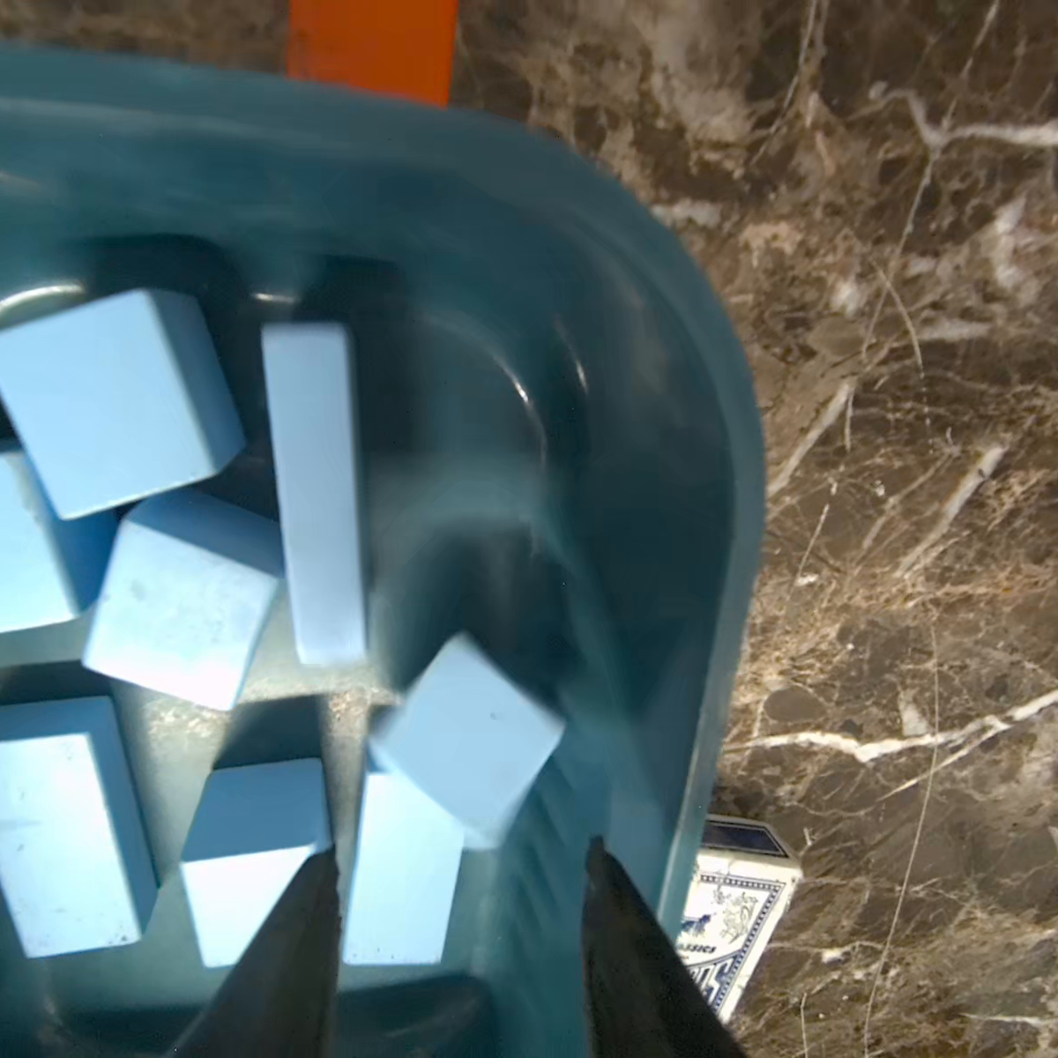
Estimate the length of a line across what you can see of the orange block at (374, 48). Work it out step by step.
True size ≈ 2.9 cm
Edges: (289, 43), (452, 53)
Size in pixels = √((452 − 289)² + (53 − 43)²) = 163 px
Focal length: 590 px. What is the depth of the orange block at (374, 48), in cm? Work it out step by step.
Depth = focal length × true size ÷ size in pixels = 590 × 2.9 ÷ 163 = 10.5 cm
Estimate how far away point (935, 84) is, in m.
0.135
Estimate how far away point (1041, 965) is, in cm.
24.2
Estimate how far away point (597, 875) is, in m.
0.085
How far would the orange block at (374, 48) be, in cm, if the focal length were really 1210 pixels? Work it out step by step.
Depth = focal length × true size ÷ size in pixels = 1210 × 2.9 ÷ 163 = 21.5 cm
